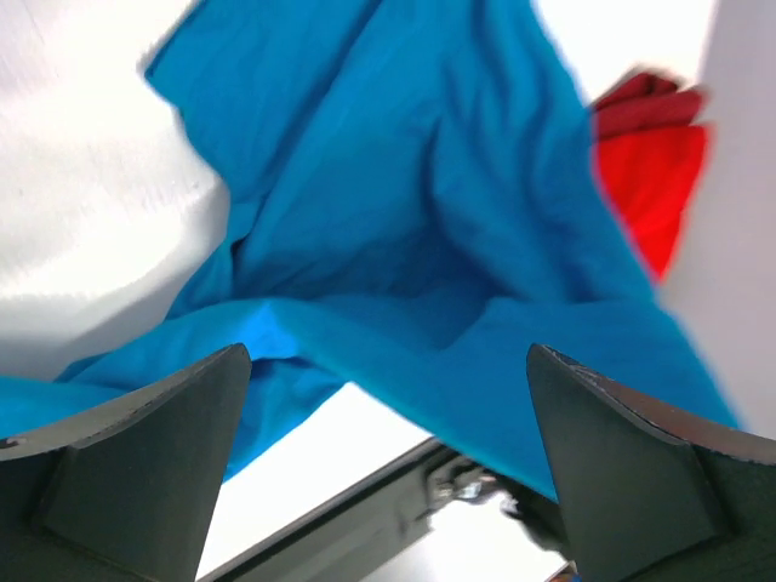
[request] Side offset from my fingertips to the blue cloth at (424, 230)?
[reply] I'd say 2.7 centimeters to the right.
[request] Along the approach vector, what's the offset from the TCP to the blue cloth?
[reply] Around 18.4 centimeters forward.
